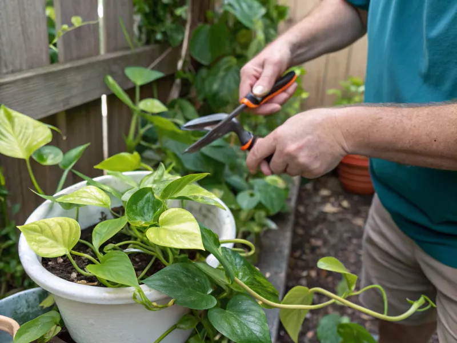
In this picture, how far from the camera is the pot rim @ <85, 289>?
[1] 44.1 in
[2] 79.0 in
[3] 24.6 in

[3] 24.6 in

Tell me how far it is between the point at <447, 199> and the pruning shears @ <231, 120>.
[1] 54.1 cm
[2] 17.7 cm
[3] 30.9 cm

[3] 30.9 cm

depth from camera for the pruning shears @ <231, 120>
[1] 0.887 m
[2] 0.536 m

[1] 0.887 m

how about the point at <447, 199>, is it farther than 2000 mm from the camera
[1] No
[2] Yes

[1] No

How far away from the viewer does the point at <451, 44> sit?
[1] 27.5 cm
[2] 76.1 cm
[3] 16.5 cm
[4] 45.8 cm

[2] 76.1 cm

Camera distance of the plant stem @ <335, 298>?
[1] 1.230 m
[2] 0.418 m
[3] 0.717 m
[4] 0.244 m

[3] 0.717 m

